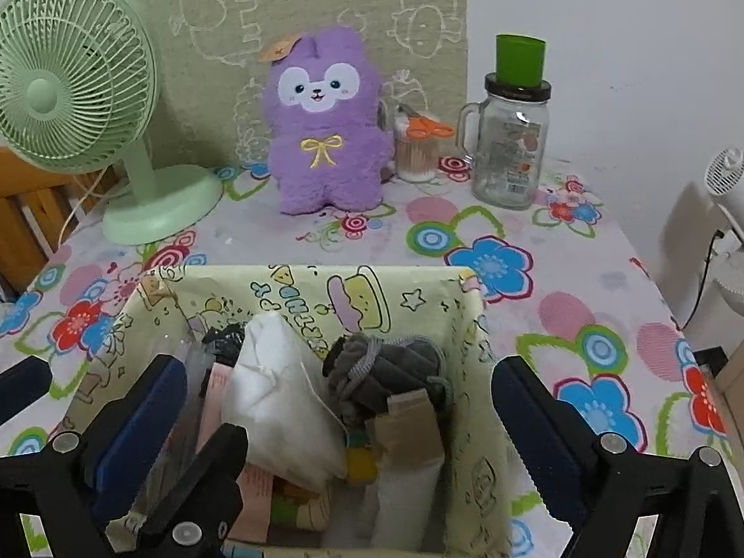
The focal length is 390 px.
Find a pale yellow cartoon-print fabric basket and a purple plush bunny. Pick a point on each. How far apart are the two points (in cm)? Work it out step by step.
Pale yellow cartoon-print fabric basket: pixel (325, 301), depth ≈ 21.9 cm
Purple plush bunny: pixel (329, 146), depth ≈ 39.8 cm
Gap in the image plane ≈ 13.7 cm
Depth gap = 39.8 - 21.9 = 17.9 cm
Straight-line distance = √(gap in the image plane² + depth gap²) = √(13.7² + 17.9²) = 22.5 cm
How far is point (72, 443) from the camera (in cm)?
6.4
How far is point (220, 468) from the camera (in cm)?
9.6
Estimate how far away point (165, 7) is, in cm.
41.6
